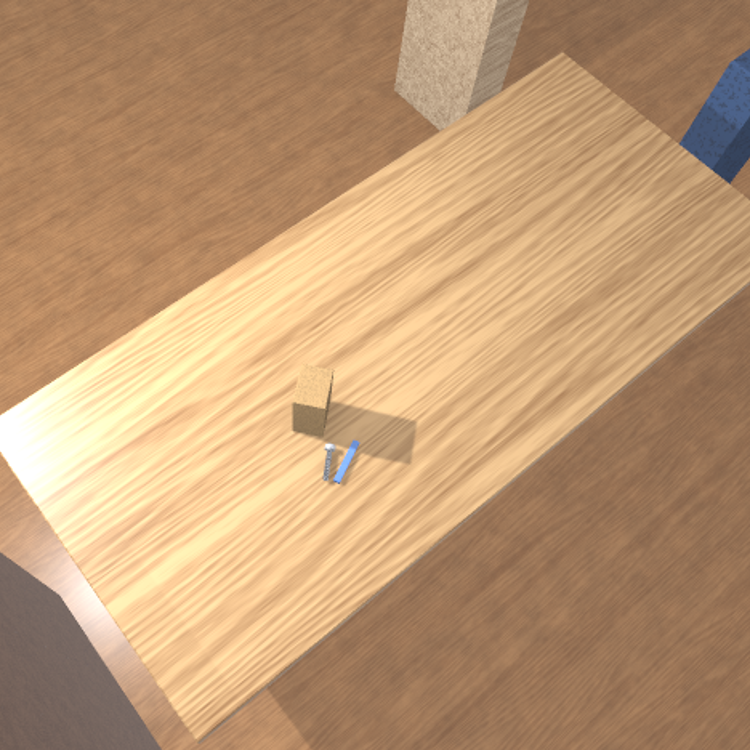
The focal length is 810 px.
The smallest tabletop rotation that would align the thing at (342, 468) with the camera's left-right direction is 66°.
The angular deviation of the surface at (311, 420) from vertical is 0°.
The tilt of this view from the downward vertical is 26°.
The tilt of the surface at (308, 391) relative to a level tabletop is 0°.
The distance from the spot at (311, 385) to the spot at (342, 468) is 134 millimeters.
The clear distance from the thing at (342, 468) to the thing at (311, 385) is 41 millimeters.
